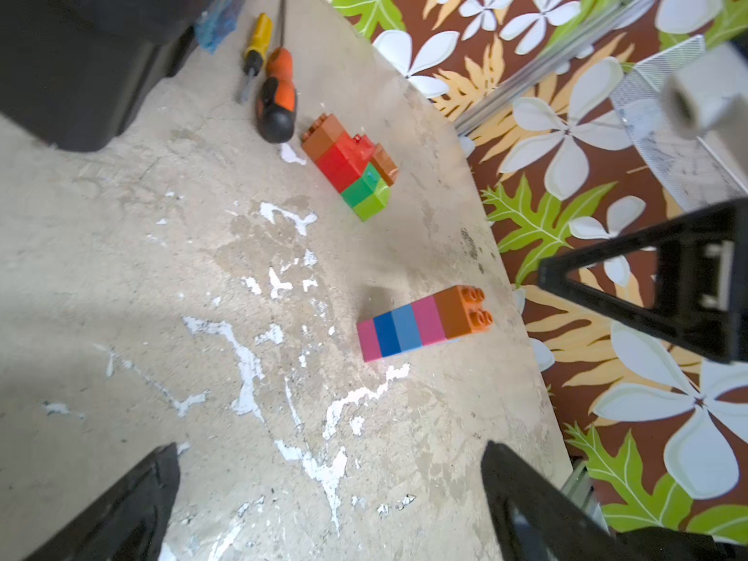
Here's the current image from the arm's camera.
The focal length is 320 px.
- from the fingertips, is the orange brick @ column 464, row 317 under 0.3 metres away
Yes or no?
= Yes.
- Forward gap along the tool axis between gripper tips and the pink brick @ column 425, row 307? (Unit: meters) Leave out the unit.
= 0.139
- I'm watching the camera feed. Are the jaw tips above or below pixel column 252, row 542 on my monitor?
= Above.
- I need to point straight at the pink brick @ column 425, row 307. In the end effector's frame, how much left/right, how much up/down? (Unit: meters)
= right: 0.066, down: 0.034
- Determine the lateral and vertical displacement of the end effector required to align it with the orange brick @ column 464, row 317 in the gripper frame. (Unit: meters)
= right: 0.086, down: 0.029
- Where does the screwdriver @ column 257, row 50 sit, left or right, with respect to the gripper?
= left
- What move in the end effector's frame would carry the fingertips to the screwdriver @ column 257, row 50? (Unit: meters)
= left: 0.069, up: 0.130, forward: 0.280
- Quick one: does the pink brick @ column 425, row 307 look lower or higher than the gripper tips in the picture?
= Higher.
